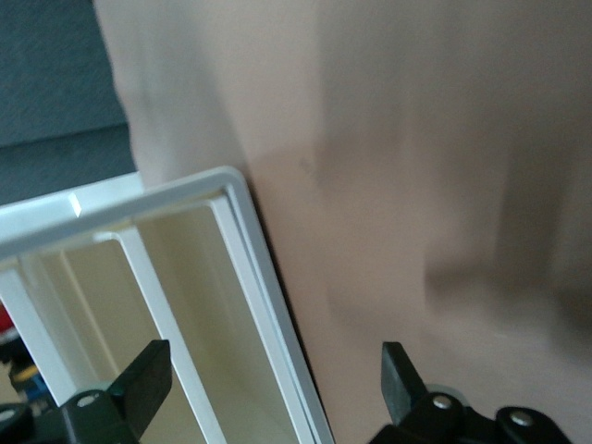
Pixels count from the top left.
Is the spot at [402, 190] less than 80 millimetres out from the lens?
No
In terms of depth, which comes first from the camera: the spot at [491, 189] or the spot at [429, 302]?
spot at [491, 189]
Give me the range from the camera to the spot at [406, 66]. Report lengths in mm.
129
